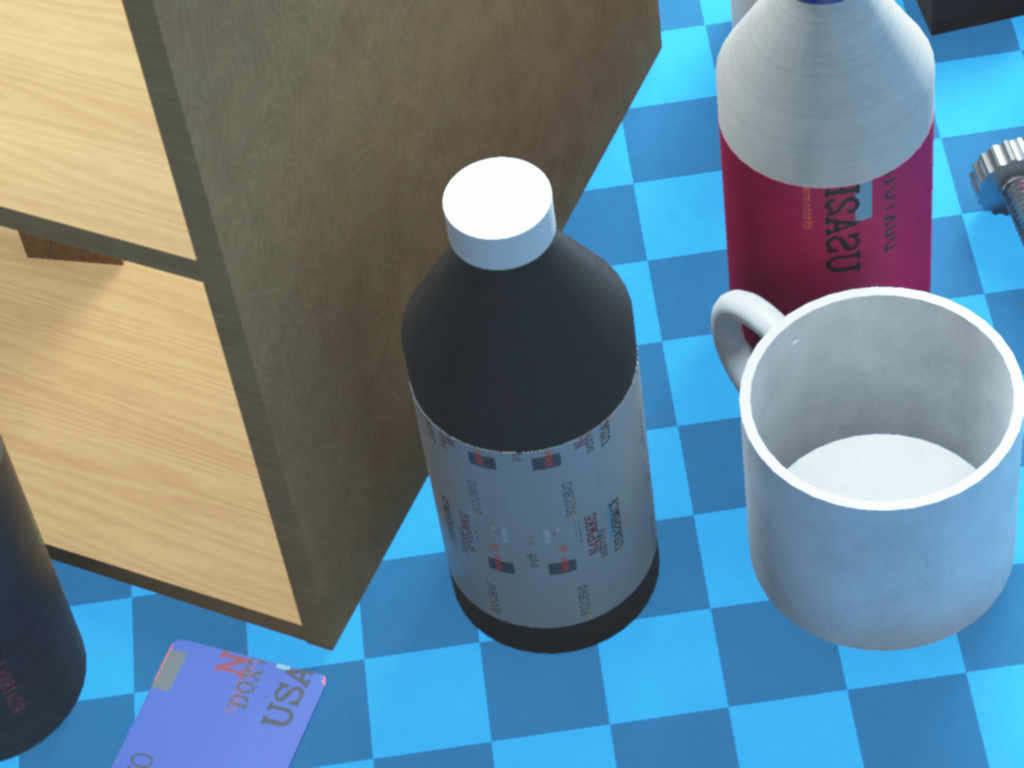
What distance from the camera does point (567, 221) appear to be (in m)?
1.009

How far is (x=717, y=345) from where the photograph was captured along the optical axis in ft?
3.018

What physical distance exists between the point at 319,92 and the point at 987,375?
0.765 ft

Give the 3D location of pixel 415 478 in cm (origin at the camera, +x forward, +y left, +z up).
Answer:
(93.4, 3.2, -3.1)

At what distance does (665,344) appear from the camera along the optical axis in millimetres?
969

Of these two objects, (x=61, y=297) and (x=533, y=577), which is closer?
(x=533, y=577)

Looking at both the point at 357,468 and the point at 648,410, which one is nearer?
the point at 357,468

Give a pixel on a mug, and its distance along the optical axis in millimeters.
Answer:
(880, 436), 931 millimeters

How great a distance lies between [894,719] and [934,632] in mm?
31

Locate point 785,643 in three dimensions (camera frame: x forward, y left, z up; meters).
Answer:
(0.890, -0.086, -0.081)

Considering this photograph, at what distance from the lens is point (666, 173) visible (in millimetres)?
1018

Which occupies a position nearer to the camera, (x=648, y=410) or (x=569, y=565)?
(x=569, y=565)

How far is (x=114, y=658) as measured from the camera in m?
0.912

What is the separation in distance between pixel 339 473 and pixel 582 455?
3.51 inches

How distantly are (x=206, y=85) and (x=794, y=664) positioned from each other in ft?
0.936

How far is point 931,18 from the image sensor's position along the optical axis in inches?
40.92

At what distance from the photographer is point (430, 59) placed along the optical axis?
852 mm

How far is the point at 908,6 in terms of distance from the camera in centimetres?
105.8
